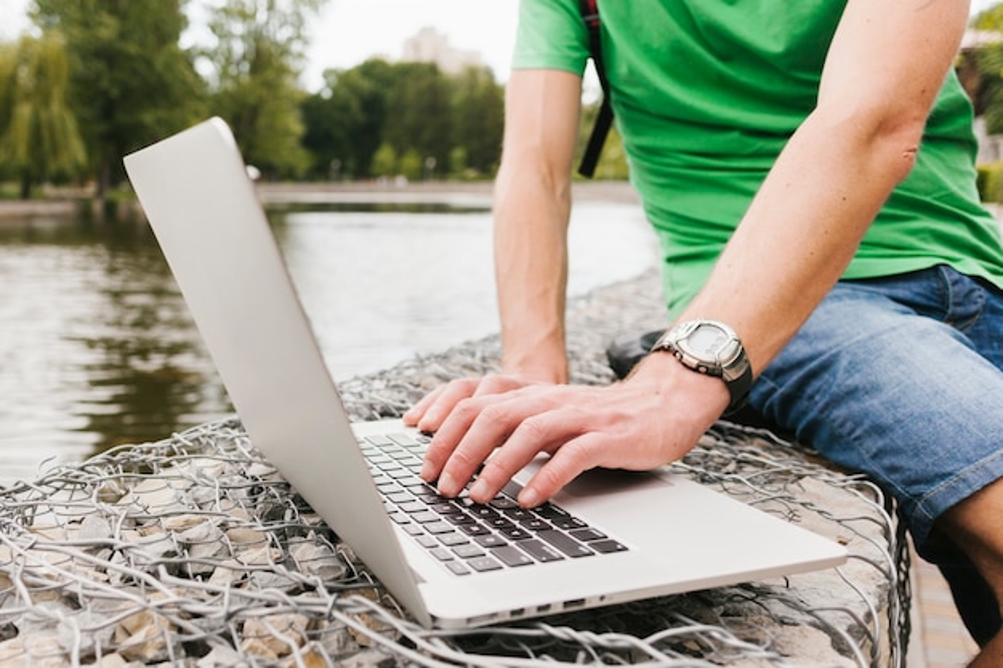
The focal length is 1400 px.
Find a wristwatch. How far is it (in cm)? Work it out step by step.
Location: (712, 356)
Endpoints: (675, 325), (750, 386)
Apparent size = sqrt((750 - 675)^2 + (386 - 325)^2) = 97 px
True size ≈ 5.7 cm
Distance = focal length * true size / apparent size = 1400 * 5.7 / 97 = 82.3 cm
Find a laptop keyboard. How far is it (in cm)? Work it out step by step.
Location: (471, 519)
Endpoints: (359, 446), (619, 551)
Apparent size = sqrt((619 - 359)^2 + (551 - 446)^2) = 280 px
True size ≈ 14.2 cm
Distance = focal length * true size / apparent size = 1400 * 14.2 / 280 = 71.0 cm
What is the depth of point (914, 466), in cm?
84.8
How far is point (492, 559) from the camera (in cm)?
66.3
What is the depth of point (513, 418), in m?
0.751
